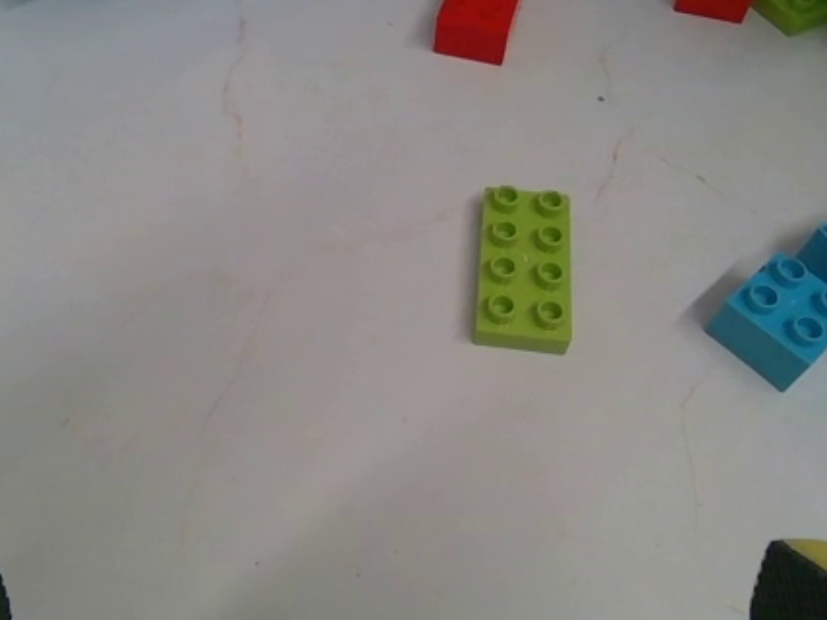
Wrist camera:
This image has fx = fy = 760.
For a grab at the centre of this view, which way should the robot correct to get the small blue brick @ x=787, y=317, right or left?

right

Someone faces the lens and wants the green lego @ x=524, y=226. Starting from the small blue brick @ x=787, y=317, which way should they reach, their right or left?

right

